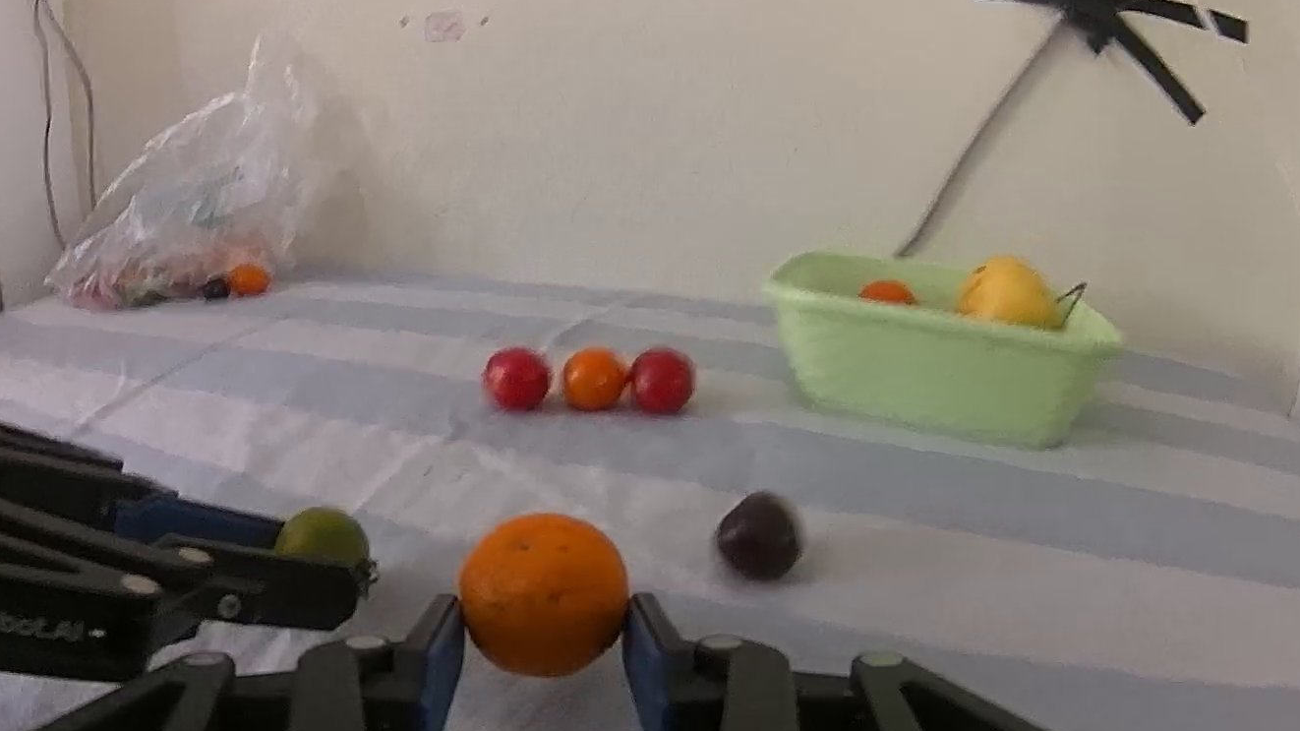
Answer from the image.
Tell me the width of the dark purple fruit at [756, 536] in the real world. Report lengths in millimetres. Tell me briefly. The estimated width of the dark purple fruit at [756, 536] is 24 mm.
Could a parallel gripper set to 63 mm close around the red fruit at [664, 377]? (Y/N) Y
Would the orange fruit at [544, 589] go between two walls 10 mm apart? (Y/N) N
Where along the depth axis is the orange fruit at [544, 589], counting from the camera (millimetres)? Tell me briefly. The distance between the lens and the orange fruit at [544, 589] is 129 mm.
